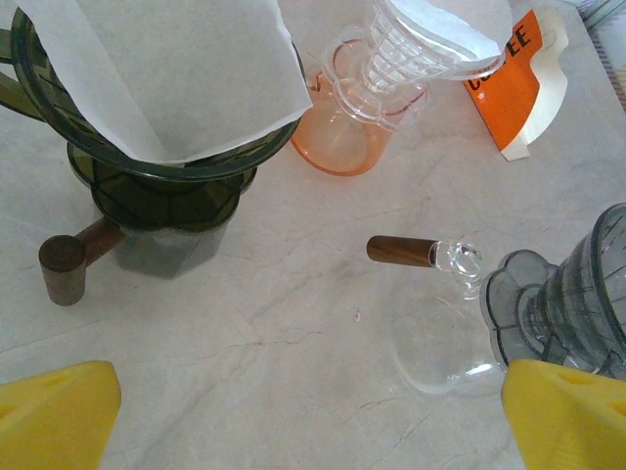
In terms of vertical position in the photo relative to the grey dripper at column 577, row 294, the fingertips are further down.
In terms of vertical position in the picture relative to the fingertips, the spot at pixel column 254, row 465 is further down.
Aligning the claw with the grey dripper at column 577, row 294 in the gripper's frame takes 13.4 cm to the right and 3.7 cm down.
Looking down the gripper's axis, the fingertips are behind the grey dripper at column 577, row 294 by 8.9 cm.
